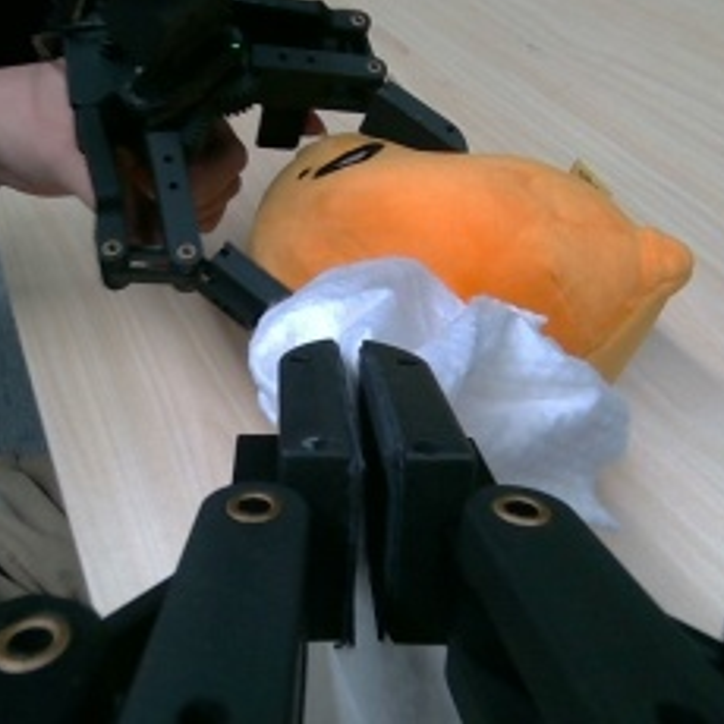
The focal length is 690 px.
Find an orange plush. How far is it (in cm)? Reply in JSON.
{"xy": [514, 228], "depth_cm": 19.1}
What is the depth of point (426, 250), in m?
0.20
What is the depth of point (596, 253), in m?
0.19
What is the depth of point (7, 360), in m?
1.32
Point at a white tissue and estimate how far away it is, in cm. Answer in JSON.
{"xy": [543, 413], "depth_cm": 12.4}
